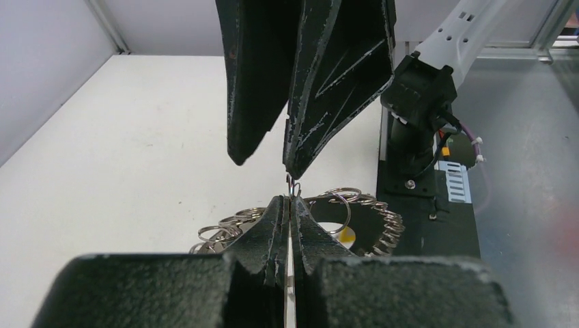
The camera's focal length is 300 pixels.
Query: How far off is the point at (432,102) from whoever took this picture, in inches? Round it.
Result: 14 in
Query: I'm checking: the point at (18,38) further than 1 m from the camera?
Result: no
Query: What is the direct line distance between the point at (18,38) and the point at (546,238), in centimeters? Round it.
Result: 93 cm
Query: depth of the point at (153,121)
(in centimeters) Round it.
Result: 59 cm
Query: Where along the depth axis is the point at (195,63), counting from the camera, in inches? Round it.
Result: 28 in
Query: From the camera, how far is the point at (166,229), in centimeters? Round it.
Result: 44 cm
